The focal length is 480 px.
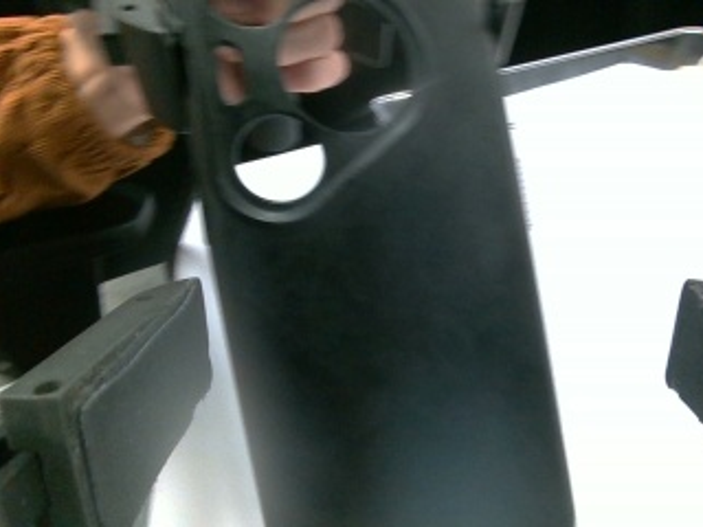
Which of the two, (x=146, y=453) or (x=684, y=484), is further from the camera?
(x=684, y=484)

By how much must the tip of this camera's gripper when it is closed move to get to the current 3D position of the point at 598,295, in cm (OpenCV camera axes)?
(11.0, 1.0, 12.7)

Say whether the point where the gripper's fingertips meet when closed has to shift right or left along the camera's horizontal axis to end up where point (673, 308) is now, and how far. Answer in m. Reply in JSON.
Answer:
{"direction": "right", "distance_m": 0.139}

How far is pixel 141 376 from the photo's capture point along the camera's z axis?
71 mm

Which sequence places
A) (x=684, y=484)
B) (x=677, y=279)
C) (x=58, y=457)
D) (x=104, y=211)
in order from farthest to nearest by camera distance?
(x=104, y=211) > (x=677, y=279) > (x=684, y=484) > (x=58, y=457)

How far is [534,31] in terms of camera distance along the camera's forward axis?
0.928 meters

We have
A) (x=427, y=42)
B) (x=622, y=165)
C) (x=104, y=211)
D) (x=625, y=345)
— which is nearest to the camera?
(x=427, y=42)

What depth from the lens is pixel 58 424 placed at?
57mm

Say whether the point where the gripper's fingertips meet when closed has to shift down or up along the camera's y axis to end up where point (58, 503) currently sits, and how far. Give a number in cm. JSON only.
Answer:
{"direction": "down", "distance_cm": 2.2}

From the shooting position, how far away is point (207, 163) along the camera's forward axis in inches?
4.02

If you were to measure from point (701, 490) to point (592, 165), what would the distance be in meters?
0.250

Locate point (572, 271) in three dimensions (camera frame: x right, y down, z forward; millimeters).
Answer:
(123, 4, 256)

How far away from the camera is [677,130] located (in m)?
0.358

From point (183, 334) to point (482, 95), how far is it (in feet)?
0.239

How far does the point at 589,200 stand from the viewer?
307mm

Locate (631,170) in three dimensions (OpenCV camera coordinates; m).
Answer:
(0.201, -0.067, 0.326)

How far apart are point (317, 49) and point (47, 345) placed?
373 millimetres

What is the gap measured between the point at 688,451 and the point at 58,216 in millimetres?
393

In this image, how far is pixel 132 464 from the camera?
69 millimetres

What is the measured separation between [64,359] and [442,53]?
8.4cm

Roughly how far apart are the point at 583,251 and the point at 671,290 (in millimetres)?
52

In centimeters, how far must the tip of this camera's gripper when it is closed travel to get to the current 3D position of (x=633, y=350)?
14.9

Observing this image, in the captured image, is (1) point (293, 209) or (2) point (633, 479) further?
(2) point (633, 479)

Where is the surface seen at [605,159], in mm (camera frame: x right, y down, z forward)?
(193, -80, 347)

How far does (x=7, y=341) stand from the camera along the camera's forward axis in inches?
16.66

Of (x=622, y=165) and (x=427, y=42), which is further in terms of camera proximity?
(x=622, y=165)

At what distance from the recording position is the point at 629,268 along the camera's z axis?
9.79 inches
